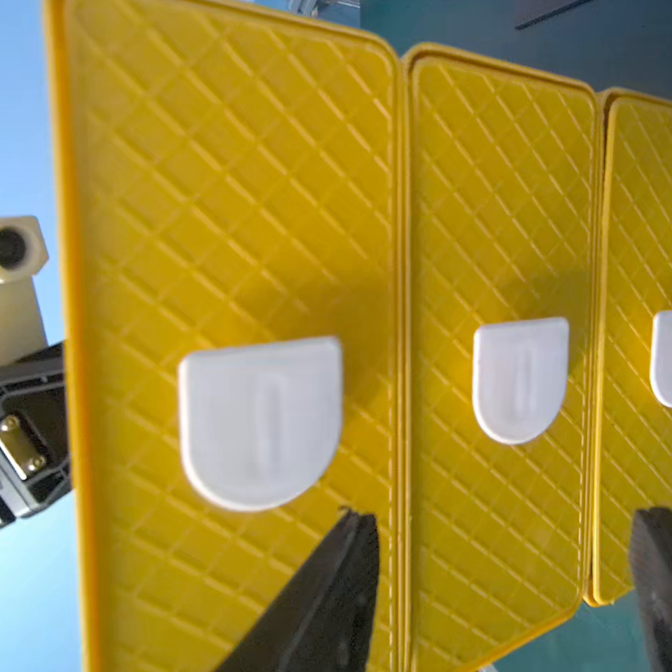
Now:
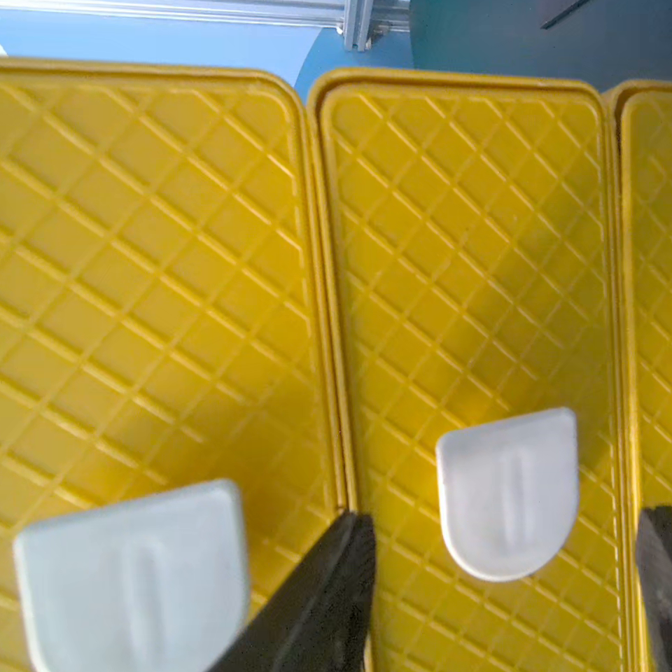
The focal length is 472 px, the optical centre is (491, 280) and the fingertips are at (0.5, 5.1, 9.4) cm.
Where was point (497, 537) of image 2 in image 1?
[510, 408]
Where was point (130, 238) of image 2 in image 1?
[271, 145]
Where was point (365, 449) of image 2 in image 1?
[419, 336]
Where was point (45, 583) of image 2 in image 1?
[200, 400]
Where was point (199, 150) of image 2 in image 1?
[327, 87]
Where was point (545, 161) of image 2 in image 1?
[557, 136]
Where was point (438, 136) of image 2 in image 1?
[488, 105]
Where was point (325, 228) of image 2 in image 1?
[407, 161]
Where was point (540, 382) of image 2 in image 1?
[541, 301]
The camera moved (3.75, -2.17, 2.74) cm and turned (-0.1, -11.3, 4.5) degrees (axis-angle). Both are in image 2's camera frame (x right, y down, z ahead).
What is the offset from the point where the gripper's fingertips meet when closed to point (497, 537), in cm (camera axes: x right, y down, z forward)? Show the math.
In image 1: (510, 408)
Lens distortion: small
Corrected for the turn = (510, 408) rotated by (0.1, 11.3, -4.5) degrees = (616, 405)
Parallax in y = 405 − 537 = -132 px
Pixels from centre = 405 − 280 = 125 px
Depth = (focal length × move down − pixels from centre × move ahead) / parallax = (472 × (-2.17) − 125 × 2.74) / (-132) = (-1024.24 − 342.5) / (-132) = -1366.74 / (-132) = 10.4 cm
Right of the camera ≈ 0.1 cm
Down from the camera ≈ 5.3 cm
From the fingertips = (right, down, depth) − fingertips = (0.1, 5.3, 10.4) − (0.5, 5.1, 9.4) = (-0.4, 0.2, 1.0) cm
If I closed now, would that point be between the fingertips? maybe
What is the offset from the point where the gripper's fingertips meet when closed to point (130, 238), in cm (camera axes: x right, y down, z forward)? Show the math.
In image 1: (271, 145)
Lens distortion: small
Corrected for the turn = (271, 145) rotated by (0.1, 11.3, -4.5) degrees = (367, 166)
Parallax in x = 367 − 130 = 237 px
Pixels from centre = 367 − 491 = -124 px
Depth = (focal length × move right − pixels from centre × move ahead) / parallax = (472 × 3.75 − (-124) × 2.74) / 237 = (1770 − (-339.76)) / 237 = 2109.76 / 237 = 8.9 cm
Right of the camera = (x − centre x) × depth / focal length = (130 − 491) × 8.9 / 472 = -6.8 cm
Down from the camera = (y − centre y) × depth / focal length = (238 − 280) × 8.9 / 472 = -0.8 cm
From the fingertips = (right, down, depth) − fingertips = (-6.8, -0.8, 8.9) − (0.5, 5.1, 9.4) = (-7.3, -5.9, -0.5) cm
If I closed now, would that point be between the fingertips? no
